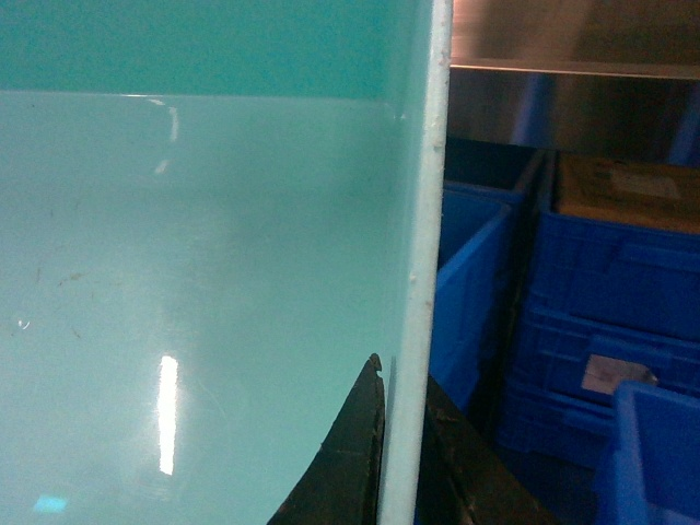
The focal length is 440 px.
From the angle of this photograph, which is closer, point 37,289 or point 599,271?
point 37,289

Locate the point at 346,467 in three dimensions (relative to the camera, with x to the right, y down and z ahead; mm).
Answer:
(-2, 30, 67)

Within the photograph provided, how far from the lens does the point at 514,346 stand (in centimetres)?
75.1

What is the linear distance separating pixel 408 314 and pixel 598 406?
770 millimetres

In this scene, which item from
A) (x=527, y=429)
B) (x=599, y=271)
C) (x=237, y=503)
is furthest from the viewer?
(x=527, y=429)

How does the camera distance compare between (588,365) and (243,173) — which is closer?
(243,173)

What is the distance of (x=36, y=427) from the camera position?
161mm

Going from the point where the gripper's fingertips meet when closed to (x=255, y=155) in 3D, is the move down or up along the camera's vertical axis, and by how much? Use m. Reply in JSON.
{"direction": "up", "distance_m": 0.071}

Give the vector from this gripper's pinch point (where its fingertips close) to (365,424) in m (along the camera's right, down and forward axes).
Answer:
(-0.008, 0.003, -0.027)

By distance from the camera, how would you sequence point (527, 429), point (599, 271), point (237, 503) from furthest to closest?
1. point (527, 429)
2. point (599, 271)
3. point (237, 503)

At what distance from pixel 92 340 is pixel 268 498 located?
0.293 feet

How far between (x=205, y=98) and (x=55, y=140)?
67 mm

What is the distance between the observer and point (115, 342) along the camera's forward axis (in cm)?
16.6

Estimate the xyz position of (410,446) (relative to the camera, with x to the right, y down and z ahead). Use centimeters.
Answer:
(0.9, 2.9, 7.2)

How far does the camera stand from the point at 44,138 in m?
0.189

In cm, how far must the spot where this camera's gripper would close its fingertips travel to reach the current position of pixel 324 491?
4.2

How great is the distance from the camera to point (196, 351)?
0.536 feet

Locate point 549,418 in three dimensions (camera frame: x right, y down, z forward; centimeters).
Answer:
(33.2, 25.3, 75.7)

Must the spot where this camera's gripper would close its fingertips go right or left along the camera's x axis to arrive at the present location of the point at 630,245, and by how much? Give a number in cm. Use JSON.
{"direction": "right", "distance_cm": 35.7}

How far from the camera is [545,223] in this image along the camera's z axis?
0.633 metres

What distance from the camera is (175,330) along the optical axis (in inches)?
6.52

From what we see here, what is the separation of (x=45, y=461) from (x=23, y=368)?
0.036m

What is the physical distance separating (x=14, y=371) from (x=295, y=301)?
110mm

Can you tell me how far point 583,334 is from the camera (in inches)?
26.11

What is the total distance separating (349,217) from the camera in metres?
0.172
